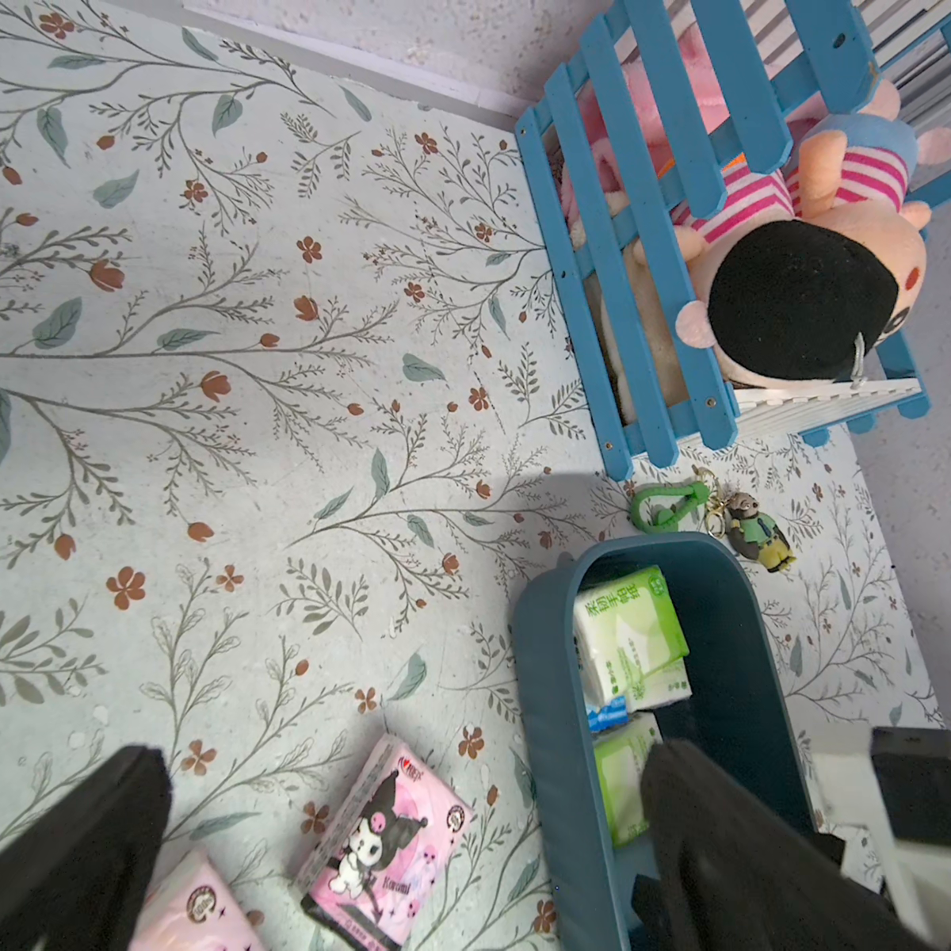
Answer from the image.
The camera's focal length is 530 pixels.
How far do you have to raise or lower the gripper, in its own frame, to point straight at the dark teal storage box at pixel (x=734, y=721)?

The up/down offset of the dark teal storage box at pixel (x=734, y=721) from the tool axis, in the gripper frame, is 21.6 centimeters down.

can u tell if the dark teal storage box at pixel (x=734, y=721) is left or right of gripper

Should be right.

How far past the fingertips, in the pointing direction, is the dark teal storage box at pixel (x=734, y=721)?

The dark teal storage box at pixel (x=734, y=721) is 18.7 centimeters ahead.

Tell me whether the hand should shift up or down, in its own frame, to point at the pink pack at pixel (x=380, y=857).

In the tool frame, pointing straight at the pink pack at pixel (x=380, y=857) requires the gripper to move down.

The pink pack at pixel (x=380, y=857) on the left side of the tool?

yes

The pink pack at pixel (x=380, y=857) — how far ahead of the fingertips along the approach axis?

About 7.8 centimeters along the axis.

